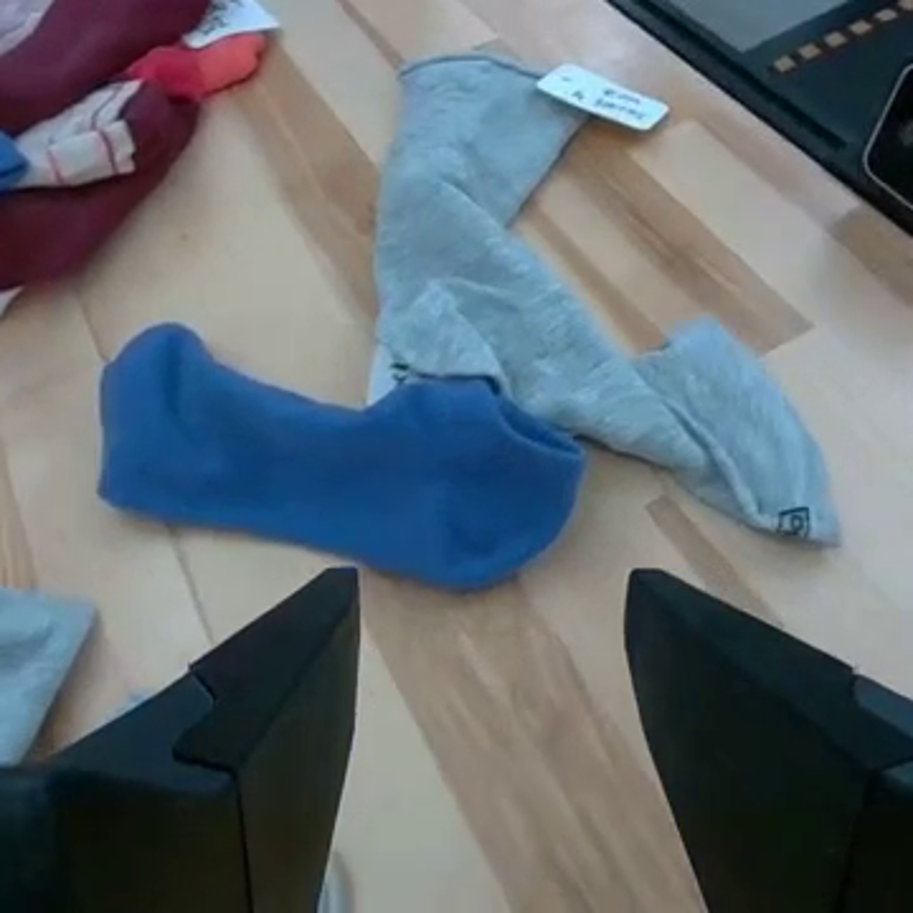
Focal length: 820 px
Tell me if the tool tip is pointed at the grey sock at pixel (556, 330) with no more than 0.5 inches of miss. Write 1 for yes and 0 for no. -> 0
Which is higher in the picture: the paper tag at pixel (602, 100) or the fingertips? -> The paper tag at pixel (602, 100).
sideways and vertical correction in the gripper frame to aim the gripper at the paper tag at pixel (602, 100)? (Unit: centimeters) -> 6.2 centimeters to the right; 8.1 centimeters up.
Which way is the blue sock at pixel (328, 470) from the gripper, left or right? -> Left.
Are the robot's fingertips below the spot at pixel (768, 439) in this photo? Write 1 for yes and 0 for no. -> 1.
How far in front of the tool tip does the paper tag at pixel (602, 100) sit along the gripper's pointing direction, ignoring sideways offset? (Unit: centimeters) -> 26.7 centimeters.
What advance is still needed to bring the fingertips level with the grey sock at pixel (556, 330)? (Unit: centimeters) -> 17.0 centimeters.
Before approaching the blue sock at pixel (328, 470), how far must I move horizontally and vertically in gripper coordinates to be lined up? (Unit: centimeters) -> 4.0 centimeters to the left; 3.2 centimeters down.
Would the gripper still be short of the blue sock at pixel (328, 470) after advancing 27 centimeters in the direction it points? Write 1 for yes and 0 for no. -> 0
